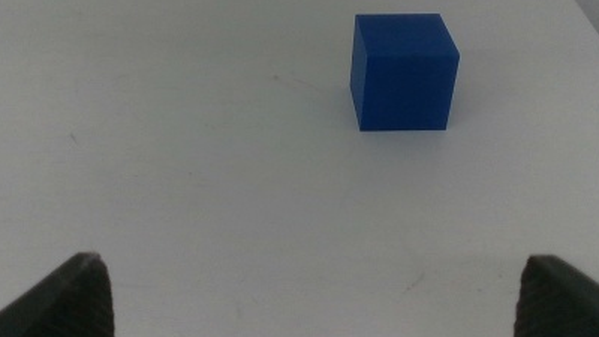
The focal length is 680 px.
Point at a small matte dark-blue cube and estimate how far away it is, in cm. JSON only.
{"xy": [406, 56], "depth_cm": 37.0}
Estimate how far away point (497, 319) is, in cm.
28.8
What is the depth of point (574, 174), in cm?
36.7
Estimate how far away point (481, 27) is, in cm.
50.5
